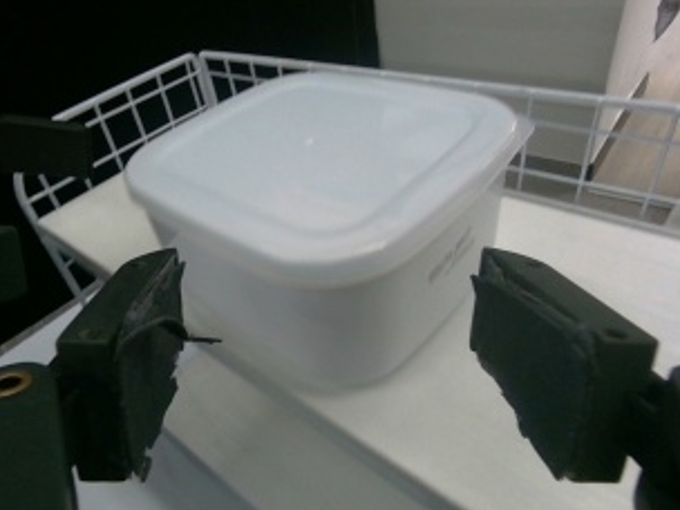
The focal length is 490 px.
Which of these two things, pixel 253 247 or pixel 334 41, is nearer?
pixel 253 247

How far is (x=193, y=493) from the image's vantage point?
1.145ft

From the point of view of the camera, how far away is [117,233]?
262 mm

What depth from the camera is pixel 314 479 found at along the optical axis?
33.5 cm

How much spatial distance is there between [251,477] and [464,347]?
0.230m

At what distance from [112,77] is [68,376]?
119.6 centimetres

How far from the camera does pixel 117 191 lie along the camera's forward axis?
30.2 cm

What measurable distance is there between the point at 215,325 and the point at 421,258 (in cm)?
9.7

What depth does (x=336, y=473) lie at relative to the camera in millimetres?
337

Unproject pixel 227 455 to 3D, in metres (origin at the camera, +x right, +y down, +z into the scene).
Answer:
(-0.084, 0.149, 0.353)

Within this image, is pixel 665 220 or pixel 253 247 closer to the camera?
pixel 253 247

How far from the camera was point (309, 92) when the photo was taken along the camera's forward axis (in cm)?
21.7

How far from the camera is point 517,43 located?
1521mm

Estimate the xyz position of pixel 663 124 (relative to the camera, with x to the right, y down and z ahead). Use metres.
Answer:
(1.145, -0.468, 1.858)

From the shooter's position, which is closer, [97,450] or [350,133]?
[97,450]

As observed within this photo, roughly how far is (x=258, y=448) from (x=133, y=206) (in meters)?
0.198

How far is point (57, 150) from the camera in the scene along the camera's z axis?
0.198 metres

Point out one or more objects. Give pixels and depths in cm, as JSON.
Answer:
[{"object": "container", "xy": [329, 211], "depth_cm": 14.5}]
